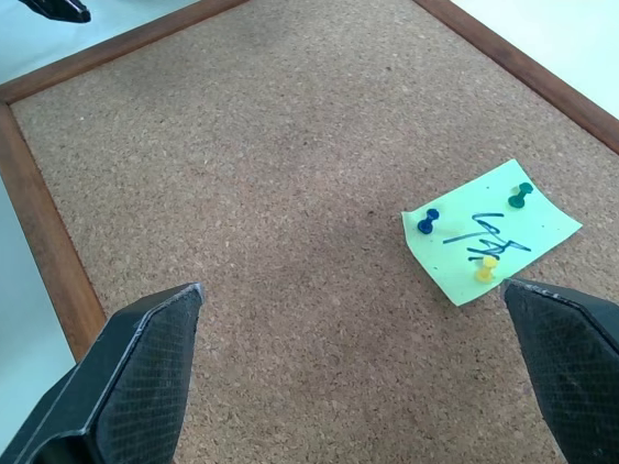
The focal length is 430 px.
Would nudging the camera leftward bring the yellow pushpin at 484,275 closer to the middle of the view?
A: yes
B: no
B
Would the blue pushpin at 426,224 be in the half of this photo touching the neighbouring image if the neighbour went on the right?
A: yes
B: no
A
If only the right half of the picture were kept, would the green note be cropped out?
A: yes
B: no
B
